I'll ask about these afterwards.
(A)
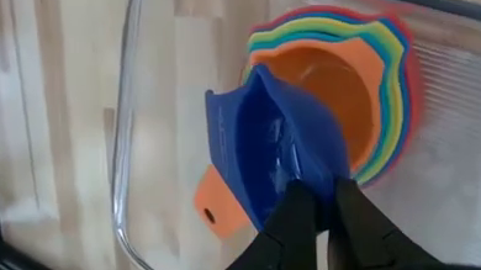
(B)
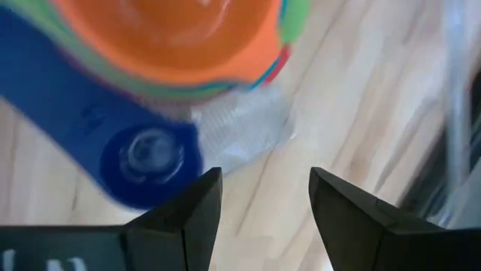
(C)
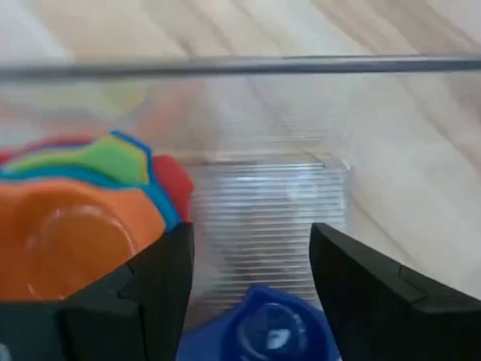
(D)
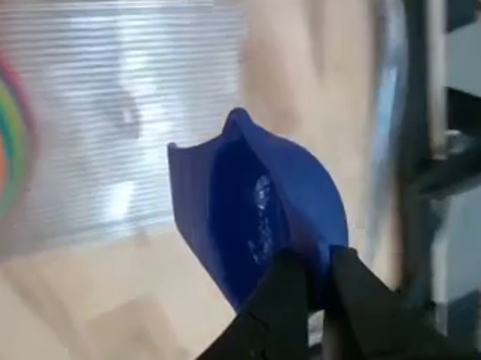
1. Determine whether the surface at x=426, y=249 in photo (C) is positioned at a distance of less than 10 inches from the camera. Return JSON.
{"estimate": true}
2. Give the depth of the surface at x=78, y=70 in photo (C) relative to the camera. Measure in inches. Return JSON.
{"estimate_in": 6.6}
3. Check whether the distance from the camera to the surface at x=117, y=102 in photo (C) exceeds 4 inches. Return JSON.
{"estimate": true}
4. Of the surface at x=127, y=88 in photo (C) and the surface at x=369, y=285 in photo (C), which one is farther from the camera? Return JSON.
{"estimate": "surface at x=127, y=88 in photo (C)"}
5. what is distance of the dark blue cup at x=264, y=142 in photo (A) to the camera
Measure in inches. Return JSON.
{"estimate_in": 5.1}
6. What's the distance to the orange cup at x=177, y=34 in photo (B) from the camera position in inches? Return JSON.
{"estimate_in": 5.2}
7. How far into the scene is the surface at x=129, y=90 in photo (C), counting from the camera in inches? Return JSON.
{"estimate_in": 6.7}
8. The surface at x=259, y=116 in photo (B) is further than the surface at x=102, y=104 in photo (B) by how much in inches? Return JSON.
{"estimate_in": 1.4}
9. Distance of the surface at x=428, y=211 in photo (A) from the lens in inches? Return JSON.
{"estimate_in": 8.5}
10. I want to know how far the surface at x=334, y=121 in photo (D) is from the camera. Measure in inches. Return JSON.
{"estimate_in": 12.0}
